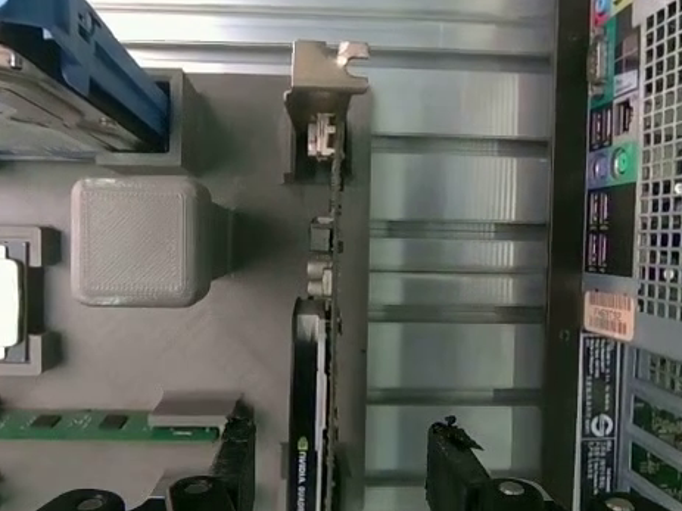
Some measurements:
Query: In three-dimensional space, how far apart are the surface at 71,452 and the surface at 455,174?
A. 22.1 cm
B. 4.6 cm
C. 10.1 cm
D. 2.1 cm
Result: A
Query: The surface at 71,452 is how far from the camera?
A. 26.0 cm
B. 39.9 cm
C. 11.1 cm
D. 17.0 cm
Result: A
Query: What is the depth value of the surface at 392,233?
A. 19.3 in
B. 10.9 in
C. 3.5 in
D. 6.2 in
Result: B
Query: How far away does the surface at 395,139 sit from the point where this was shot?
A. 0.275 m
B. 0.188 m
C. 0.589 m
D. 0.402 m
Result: A
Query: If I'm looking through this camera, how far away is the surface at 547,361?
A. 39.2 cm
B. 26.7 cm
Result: B
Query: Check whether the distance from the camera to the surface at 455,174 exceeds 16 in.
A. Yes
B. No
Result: B
